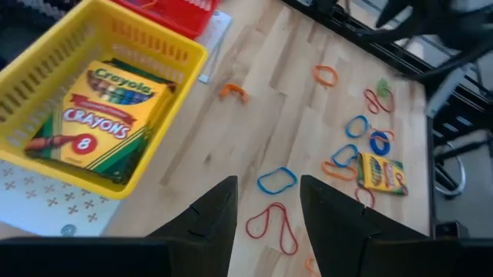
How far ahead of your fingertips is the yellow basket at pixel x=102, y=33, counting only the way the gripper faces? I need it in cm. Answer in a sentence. To be level with the yellow basket at pixel x=102, y=33, the gripper must still advance 15.8 cm.
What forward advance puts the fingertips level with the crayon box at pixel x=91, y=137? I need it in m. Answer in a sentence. Along where the gripper points, the separation between its tips and the crayon box at pixel x=91, y=137 is 0.088 m.
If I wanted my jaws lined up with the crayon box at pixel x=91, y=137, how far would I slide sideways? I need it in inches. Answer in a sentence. Measured left/right from the fingertips, the crayon box at pixel x=91, y=137 sits 5.3 in to the left.
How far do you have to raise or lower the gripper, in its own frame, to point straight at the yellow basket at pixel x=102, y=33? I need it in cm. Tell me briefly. Shift 7.1 cm up.
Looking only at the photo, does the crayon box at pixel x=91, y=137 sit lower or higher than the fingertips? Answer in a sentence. The crayon box at pixel x=91, y=137 is higher in the photo.
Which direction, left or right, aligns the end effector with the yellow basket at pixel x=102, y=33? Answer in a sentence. Measured against the claw, the yellow basket at pixel x=102, y=33 lies left.
